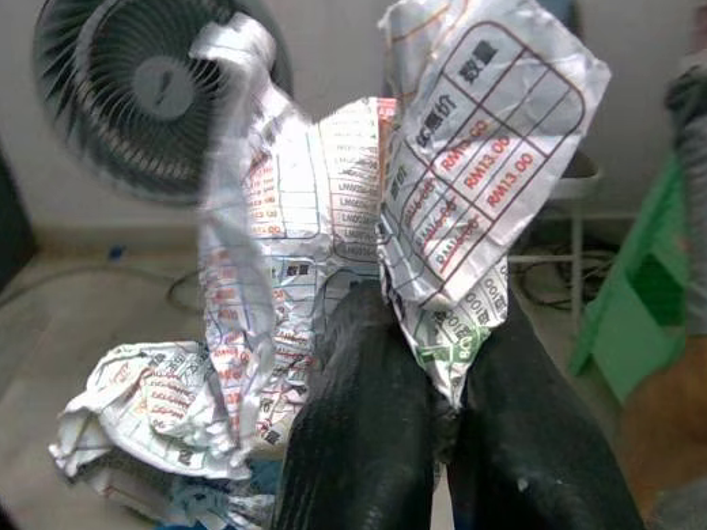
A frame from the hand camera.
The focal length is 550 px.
estimated 3D distance, the crumpled paper at (354,211) to the surface at (117,38): 554 mm
viewer distance to the crumpled paper at (354,211): 101 mm
the surface at (117,38) camera depth: 556 mm
the surface at (437,106) camera depth: 61 mm
depth to the surface at (161,37): 559 mm
